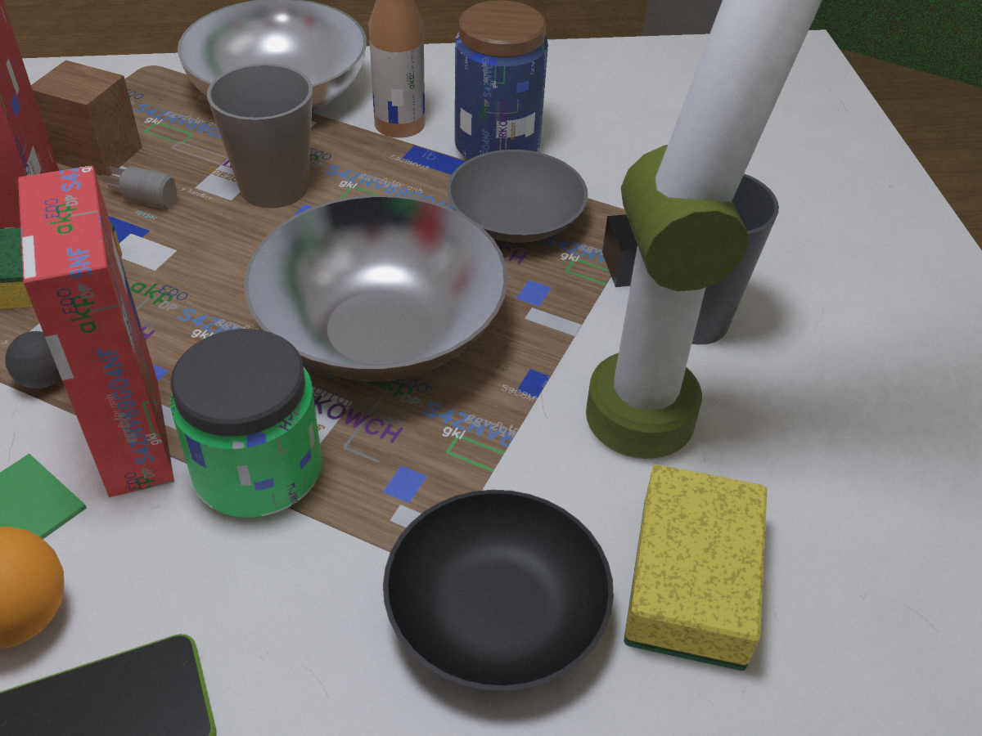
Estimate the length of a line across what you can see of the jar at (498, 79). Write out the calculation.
True size ≈ 7.5 cm
Edges: (455, 79), (544, 80)
Apparent size = √((544 − 455)² + (80 − 79)²) = 89 px
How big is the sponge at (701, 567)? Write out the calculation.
True size ≈ 11.3 cm
Edges: (688, 658), (716, 476)
Apparent size = √((716 − 688)² + (658 − 476)²) = 184 px
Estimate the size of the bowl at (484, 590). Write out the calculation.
True size ≈ 13.2 cm
Edges: (383, 590), (613, 590)
Apparent size = 613 − 383 = 230 px
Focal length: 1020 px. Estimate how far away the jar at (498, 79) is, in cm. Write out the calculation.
Depth = focal length × true size ÷ apparent size = 1020 × 7.5 ÷ 89 = 86.0 cm
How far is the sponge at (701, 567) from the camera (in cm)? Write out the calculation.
Depth = focal length × true size ÷ apparent size = 1020 × 11.3 ÷ 184 = 62.6 cm
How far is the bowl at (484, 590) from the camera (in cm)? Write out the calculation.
Depth = focal length × true size ÷ apparent size = 1020 × 13.2 ÷ 230 = 58.5 cm
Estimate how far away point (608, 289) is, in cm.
81.1
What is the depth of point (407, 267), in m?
0.801
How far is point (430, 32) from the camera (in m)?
2.945
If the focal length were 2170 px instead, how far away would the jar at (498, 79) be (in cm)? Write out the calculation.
Depth = focal length × true size ÷ apparent size = 2170 × 7.5 ÷ 89 = 182.9 cm
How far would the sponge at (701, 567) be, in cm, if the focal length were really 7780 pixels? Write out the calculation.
Depth = focal length × true size ÷ apparent size = 7780 × 11.3 ÷ 184 = 477.8 cm
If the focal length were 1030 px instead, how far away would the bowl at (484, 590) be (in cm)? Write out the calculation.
Depth = focal length × true size ÷ apparent size = 1030 × 13.2 ÷ 230 = 59.1 cm
